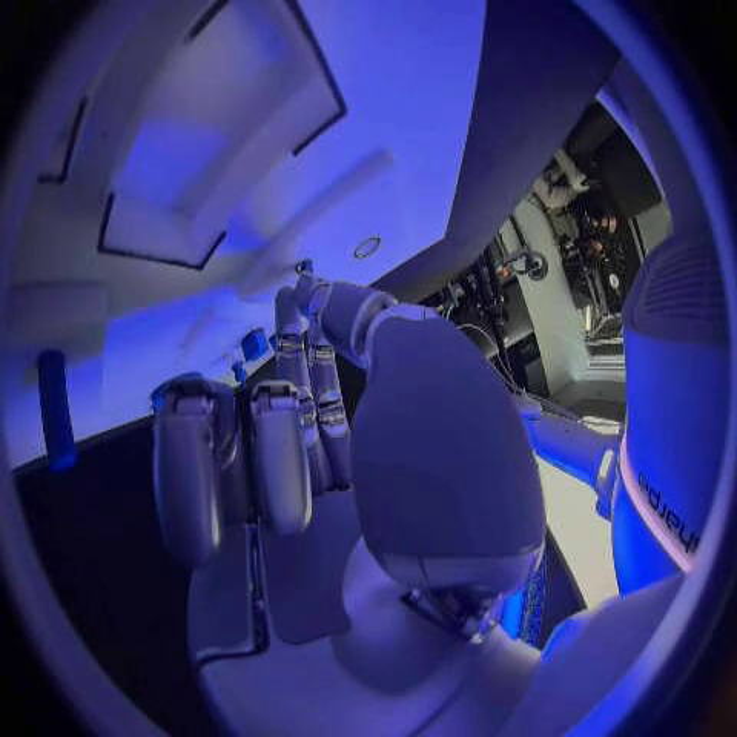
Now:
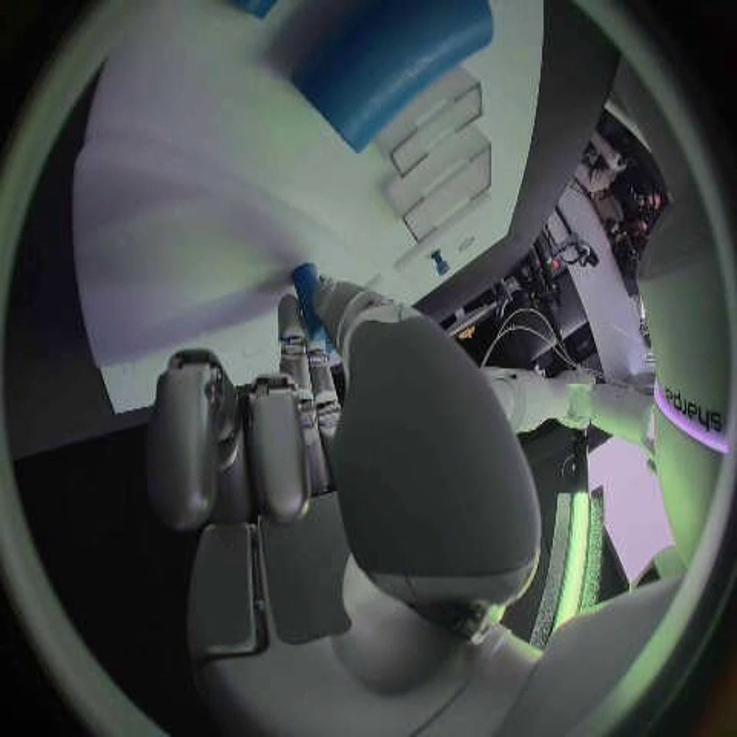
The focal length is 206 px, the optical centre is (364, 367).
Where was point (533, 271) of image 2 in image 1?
[480, 278]
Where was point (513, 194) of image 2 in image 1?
[451, 173]
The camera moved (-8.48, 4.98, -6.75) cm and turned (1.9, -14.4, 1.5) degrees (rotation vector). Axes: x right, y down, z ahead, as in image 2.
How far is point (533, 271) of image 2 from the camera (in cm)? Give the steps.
Match in image 1: (480, 278)
Lens distortion: too large to triangulate
Depth ≈ 50.6 cm
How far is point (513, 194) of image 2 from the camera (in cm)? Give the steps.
Match in image 1: (451, 173)
Lens distortion: too large to triangulate
Depth ≈ 16.7 cm
